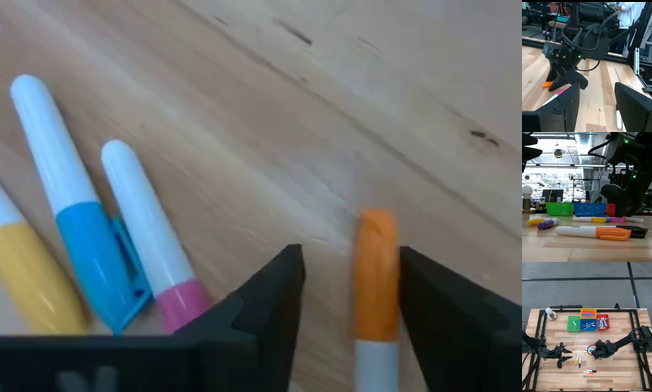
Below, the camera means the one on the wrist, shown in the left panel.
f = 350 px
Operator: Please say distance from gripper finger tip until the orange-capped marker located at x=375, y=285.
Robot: 16 millimeters
